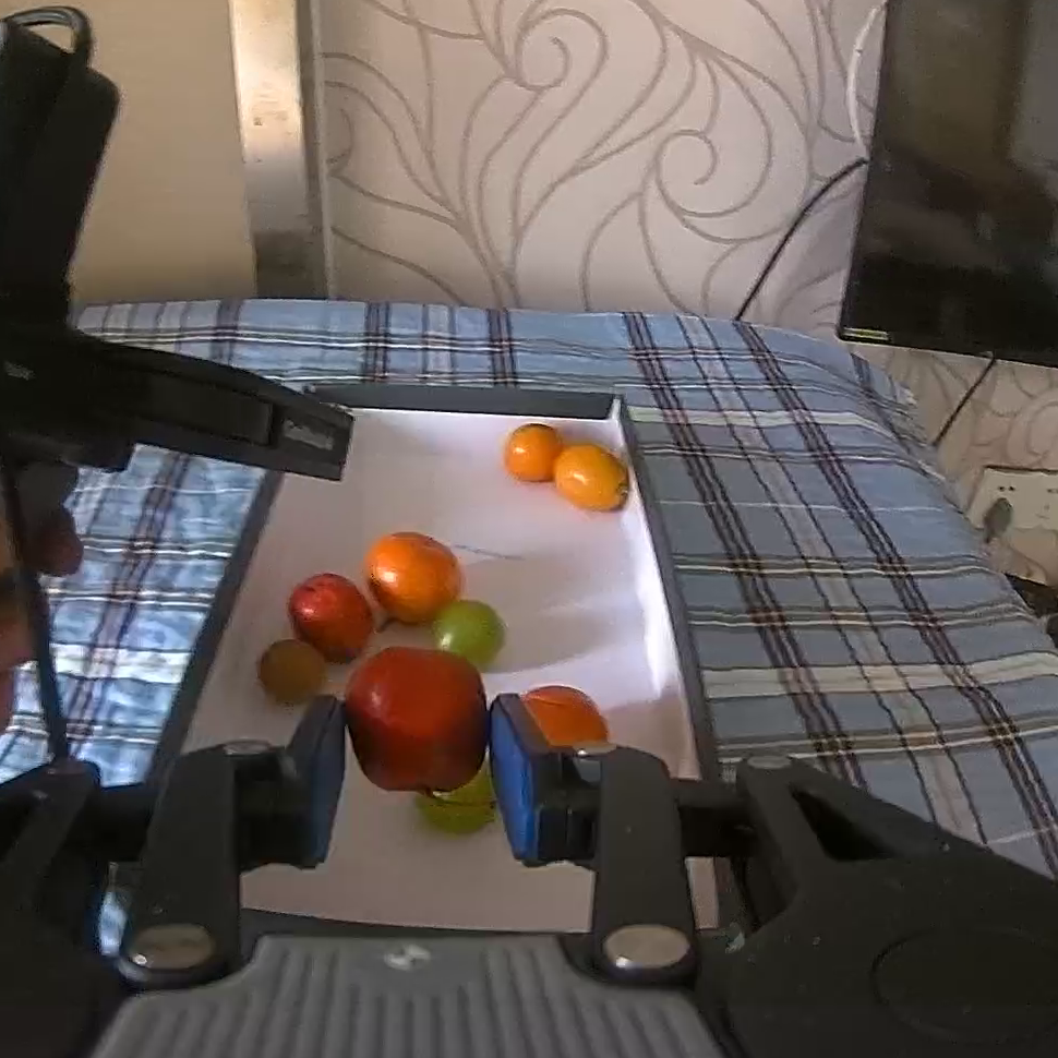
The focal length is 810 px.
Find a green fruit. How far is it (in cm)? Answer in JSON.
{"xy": [467, 629], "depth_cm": 30.1}
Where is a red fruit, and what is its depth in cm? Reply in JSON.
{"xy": [419, 713], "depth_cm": 13.1}
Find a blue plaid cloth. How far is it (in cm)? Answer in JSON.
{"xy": [855, 629], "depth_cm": 33.0}
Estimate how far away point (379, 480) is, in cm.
42.5
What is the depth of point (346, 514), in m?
0.402
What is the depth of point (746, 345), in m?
0.545
